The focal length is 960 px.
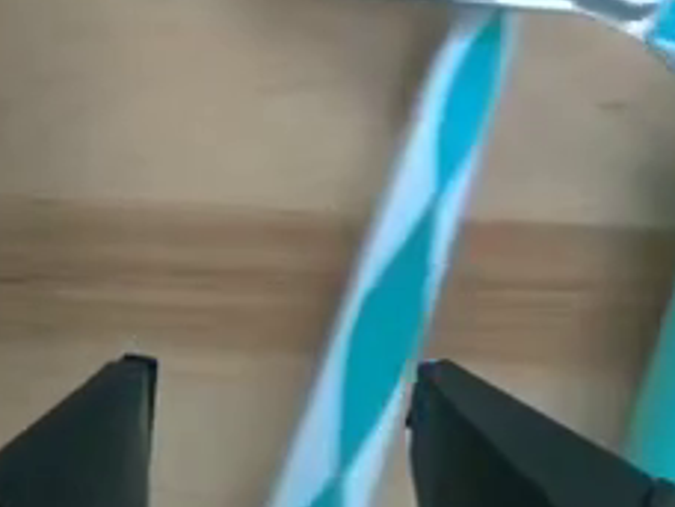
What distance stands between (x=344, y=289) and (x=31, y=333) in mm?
42

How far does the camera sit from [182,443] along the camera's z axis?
5.11 inches

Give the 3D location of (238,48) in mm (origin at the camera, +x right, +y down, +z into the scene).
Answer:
(-13, -25, 120)

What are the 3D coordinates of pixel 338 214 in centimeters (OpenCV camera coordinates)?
(0.0, -0.5, 12.7)

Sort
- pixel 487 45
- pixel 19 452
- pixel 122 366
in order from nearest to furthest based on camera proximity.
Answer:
pixel 19 452 < pixel 122 366 < pixel 487 45

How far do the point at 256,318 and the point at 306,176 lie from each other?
20 mm

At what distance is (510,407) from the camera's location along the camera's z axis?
94mm

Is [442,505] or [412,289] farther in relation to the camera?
[412,289]

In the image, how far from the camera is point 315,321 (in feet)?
0.423

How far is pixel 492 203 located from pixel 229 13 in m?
0.042

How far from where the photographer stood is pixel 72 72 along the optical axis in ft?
0.386

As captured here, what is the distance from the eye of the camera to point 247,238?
12.5 centimetres

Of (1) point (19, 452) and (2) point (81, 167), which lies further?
(2) point (81, 167)

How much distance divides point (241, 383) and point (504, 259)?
0.038 metres

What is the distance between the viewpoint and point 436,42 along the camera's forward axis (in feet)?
0.407

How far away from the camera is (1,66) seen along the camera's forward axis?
11.6 cm

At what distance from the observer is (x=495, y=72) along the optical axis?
0.405 feet
